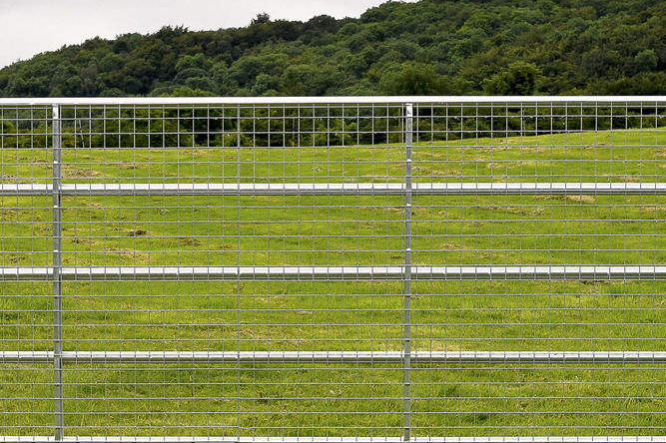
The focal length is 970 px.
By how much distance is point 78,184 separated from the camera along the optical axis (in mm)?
5463

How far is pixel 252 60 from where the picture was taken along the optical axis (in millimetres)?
32504

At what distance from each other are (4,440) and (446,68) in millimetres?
35126

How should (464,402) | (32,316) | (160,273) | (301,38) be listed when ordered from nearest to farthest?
1. (160,273)
2. (464,402)
3. (32,316)
4. (301,38)

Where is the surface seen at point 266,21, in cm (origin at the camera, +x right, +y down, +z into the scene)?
(-233, -690, 3366)

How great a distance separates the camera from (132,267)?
533 cm

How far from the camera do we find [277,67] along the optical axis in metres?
31.3

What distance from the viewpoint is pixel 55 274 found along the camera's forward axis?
5285 millimetres

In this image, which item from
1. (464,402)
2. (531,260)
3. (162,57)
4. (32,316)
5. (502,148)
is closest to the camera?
(502,148)

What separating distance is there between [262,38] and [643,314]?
953 inches

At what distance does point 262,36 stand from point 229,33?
5.02 ft

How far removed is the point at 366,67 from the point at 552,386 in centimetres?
2684

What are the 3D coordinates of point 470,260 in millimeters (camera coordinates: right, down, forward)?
(2212, 645, 15856)

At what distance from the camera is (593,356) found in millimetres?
5492

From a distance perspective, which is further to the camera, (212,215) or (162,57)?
(162,57)

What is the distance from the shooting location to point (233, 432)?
23.9 feet

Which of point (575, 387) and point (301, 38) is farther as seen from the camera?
point (301, 38)

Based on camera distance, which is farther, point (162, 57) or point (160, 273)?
point (162, 57)

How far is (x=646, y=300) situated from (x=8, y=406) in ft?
27.2

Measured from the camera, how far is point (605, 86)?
3827 cm

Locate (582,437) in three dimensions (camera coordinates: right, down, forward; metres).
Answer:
(1.44, 1.26, 5.69)

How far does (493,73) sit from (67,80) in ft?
58.8

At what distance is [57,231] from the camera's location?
5299mm
